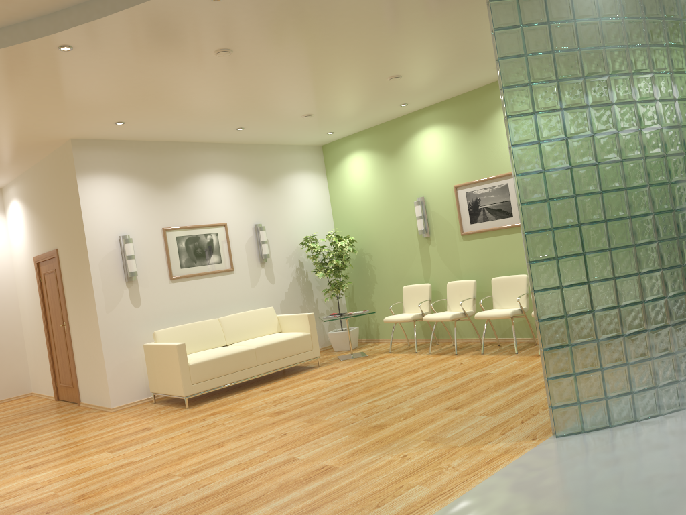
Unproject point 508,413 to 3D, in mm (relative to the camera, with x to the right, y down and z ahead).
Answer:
(1316, 1242, 4736)

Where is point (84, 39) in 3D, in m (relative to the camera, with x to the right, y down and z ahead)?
(-1.95, -1.65, 4.49)

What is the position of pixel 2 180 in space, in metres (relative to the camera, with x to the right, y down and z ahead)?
(-5.14, -1.16, 8.96)

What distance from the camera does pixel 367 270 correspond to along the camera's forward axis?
9.57 m

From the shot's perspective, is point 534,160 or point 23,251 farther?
point 23,251

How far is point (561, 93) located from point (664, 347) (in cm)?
191

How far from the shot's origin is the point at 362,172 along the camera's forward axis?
9.42 m

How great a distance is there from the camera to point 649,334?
4139mm

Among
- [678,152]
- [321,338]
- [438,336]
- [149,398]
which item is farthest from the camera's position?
[321,338]

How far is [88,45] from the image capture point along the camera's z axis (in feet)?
15.2

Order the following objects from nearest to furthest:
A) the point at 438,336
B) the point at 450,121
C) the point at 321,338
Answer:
the point at 450,121 → the point at 438,336 → the point at 321,338

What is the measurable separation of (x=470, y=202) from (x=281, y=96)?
2.93 metres

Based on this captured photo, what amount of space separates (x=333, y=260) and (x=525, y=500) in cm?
619

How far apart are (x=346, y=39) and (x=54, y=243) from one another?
5.08 metres

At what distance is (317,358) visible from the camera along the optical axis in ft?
26.6

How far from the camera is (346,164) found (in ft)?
31.7

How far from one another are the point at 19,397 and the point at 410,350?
20.4 ft

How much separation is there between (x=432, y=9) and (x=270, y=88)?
215 centimetres

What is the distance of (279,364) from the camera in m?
7.67

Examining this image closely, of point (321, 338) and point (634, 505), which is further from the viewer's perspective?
point (321, 338)

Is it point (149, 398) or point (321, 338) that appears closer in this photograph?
point (149, 398)

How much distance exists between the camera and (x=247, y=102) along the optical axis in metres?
6.80

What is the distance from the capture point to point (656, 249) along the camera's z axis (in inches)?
165
